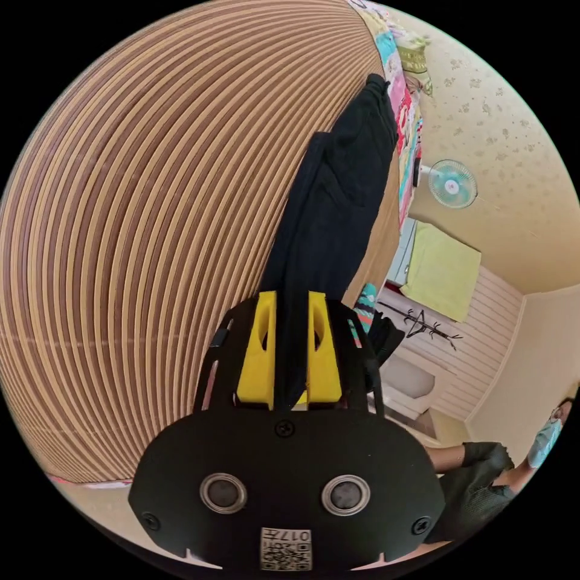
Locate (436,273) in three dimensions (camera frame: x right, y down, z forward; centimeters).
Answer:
(155.1, -24.2, 144.2)

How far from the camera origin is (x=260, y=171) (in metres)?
0.110

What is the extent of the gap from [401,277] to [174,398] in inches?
77.40

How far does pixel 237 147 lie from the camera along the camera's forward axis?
0.085 meters

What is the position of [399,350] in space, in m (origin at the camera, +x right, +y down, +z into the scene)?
(1.299, 0.656, 1.773)

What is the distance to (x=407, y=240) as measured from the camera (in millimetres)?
1568

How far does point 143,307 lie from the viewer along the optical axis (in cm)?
8.3

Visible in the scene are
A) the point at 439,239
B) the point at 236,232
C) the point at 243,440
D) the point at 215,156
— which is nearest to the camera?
the point at 243,440

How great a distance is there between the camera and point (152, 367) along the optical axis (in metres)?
0.098

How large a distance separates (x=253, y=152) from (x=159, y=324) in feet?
0.457

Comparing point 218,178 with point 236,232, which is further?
point 236,232

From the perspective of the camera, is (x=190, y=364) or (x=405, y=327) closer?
(x=190, y=364)

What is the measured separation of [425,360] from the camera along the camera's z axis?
5.318 feet

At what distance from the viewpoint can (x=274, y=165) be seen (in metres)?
0.117

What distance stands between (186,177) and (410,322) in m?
2.211

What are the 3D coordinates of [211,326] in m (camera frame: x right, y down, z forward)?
(-0.070, 0.026, 0.136)

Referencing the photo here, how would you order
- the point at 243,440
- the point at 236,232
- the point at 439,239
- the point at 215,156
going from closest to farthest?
1. the point at 243,440
2. the point at 215,156
3. the point at 236,232
4. the point at 439,239

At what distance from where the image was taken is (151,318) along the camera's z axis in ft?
0.293

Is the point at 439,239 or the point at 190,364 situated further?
the point at 439,239

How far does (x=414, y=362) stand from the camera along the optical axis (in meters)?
1.680

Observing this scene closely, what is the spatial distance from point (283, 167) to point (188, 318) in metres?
0.147

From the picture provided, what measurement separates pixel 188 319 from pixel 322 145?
211 mm

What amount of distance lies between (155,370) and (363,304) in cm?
66.1
